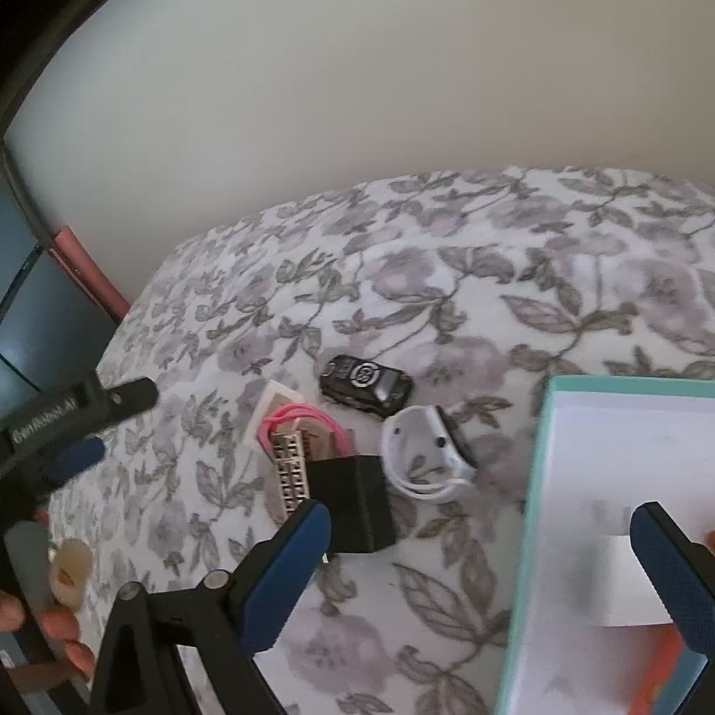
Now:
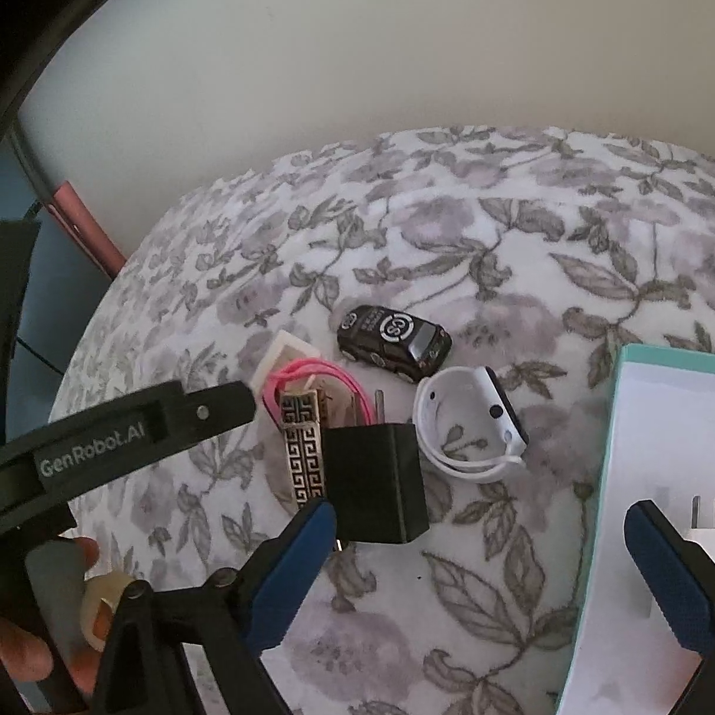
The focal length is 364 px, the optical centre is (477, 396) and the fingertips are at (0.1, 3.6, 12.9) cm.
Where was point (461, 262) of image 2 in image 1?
[423, 310]
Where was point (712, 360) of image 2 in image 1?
[645, 382]
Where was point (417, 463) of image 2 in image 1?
[384, 488]
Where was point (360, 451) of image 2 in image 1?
[336, 479]
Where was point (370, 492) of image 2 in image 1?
[344, 512]
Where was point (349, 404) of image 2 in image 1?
[329, 441]
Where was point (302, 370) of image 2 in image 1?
[290, 414]
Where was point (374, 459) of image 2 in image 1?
[347, 484]
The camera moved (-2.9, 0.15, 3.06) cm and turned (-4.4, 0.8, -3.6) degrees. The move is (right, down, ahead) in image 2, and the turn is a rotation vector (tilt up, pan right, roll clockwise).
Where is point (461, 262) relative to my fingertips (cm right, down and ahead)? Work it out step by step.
Match in image 1: (423, 310)
Lens distortion: small
Corrected for the turn = (423, 310) rotated by (4.4, -0.8, 3.6) degrees = (423, 276)
Parallax in x = 423 - 461 = -38 px
Pixels from centre = 423 - 477 = -54 px
Depth = (focal length * move right - pixels from centre * move ahead) / parallax = (364 * (-2.9) - (-54) * 3.06) / (-38) = (-1055.6 - (-165.24)) / (-38) = -890.36 / (-38) = 23.4 cm
Right of the camera ~ -1.1 cm
Down from the camera ~ -9.0 cm
From the fingertips = (right, down, depth) - fingertips = (-1.1, -9.0, 23.4) - (0.1, 3.6, 12.9) = (-1.2, -12.6, 10.5) cm
Would the fingertips close on that exact spot? no
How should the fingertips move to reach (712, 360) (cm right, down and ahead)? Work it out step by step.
Match in image 1: (645, 382)
Lens distortion: too large to triangulate
Depth ~ 14.8 cm
Right of the camera ~ 11.3 cm
Down from the camera ~ -1.7 cm
From the fingertips = (right, down, depth) - fingertips = (11.3, -1.7, 14.8) - (0.1, 3.6, 12.9) = (11.2, -5.3, 1.9) cm
Would the fingertips close on that exact spot? no
